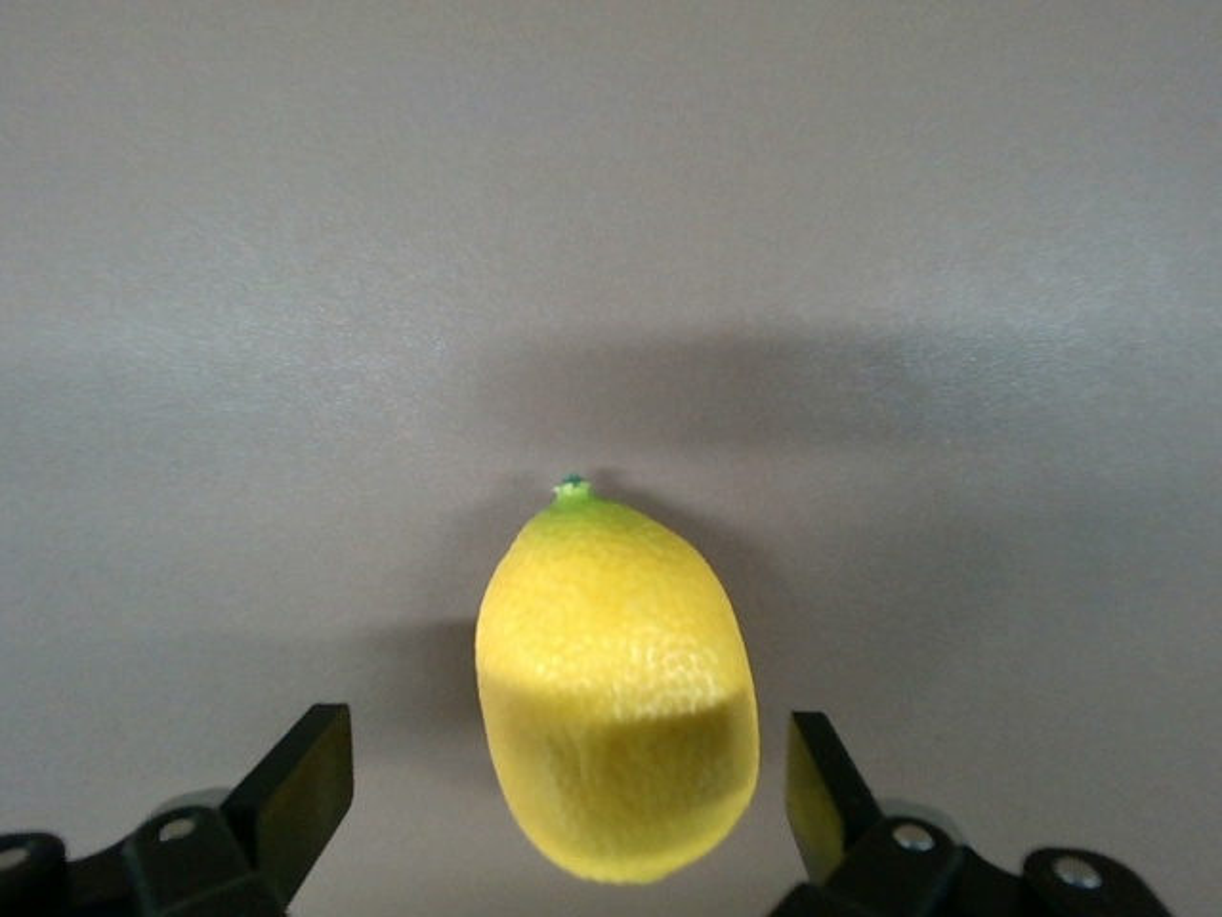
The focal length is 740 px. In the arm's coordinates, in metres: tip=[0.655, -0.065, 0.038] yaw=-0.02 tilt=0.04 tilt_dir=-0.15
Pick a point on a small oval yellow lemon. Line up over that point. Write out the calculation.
Small oval yellow lemon: pixel (617, 700)
Where the gripper would land: (570, 746)
Offset right in the image ≈ 0.011 m
Offset up in the image ≈ 0.017 m
Image right, in the arm's axes = (cos(yaw), sin(yaw)) = (cos(-0.02), sin(-0.02)) = (1.000, -0.020)
Image up, in the arm's axes = (-sin(yaw), cos(yaw)) = (0.020, 1.000)
Move = offset right · image right + offset up · image up = 0.011 · (1.000, -0.020) + 0.017 · (0.020, 1.000) = (0.011, 0.017) m
New position = tip + move = (0.655, -0.065) + (0.011, 0.017) = (0.666, -0.048) m
Distance to move = √(0.011² + 0.017²) = 0.02025 m
Already lined up (within 0.02 m)? 0.02025 ≥ 0.02, so no
